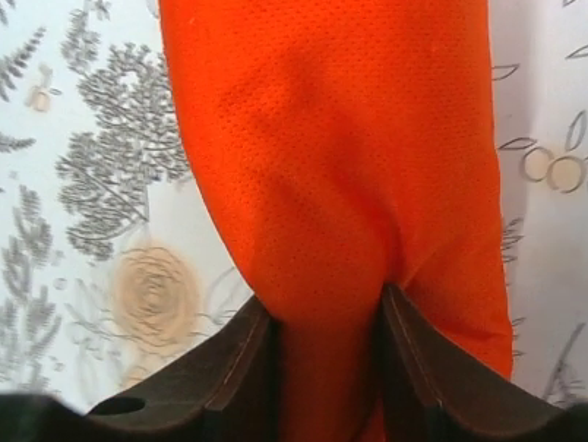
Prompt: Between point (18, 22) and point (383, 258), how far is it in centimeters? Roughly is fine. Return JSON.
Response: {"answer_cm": 19}

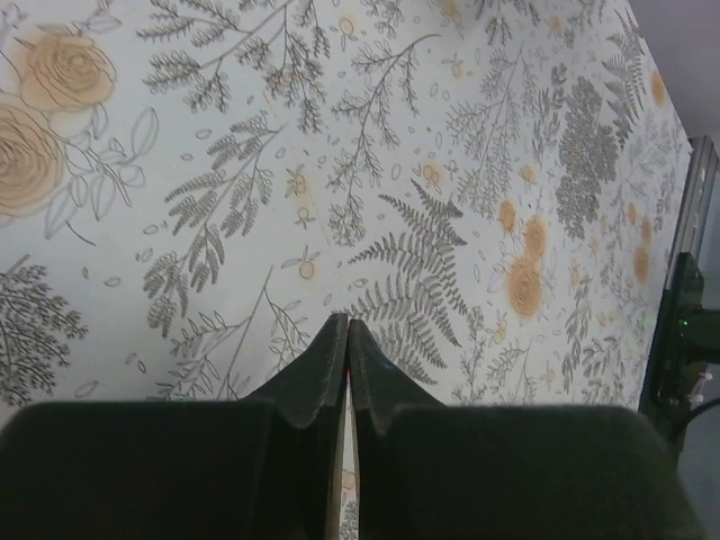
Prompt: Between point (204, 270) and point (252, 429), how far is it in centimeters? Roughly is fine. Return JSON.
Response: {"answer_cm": 16}

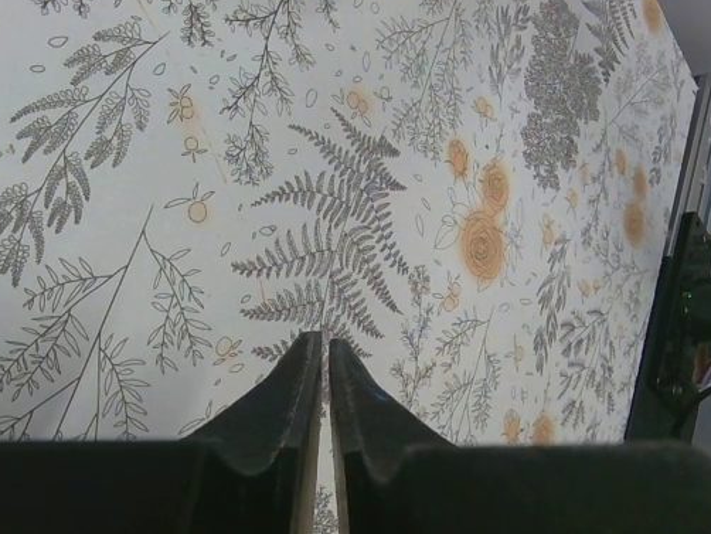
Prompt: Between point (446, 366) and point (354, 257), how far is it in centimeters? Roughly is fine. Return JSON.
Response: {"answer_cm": 9}

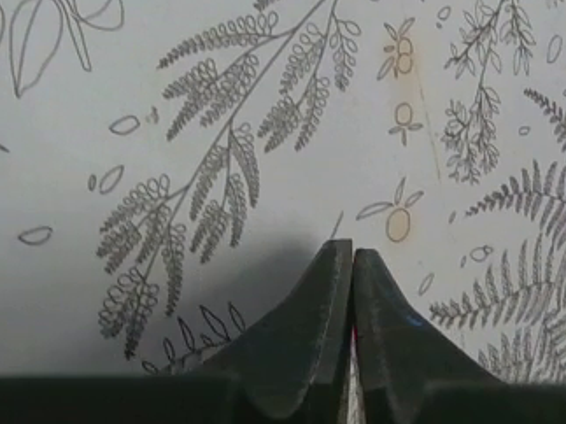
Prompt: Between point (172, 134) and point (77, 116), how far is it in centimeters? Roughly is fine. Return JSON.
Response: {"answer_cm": 2}

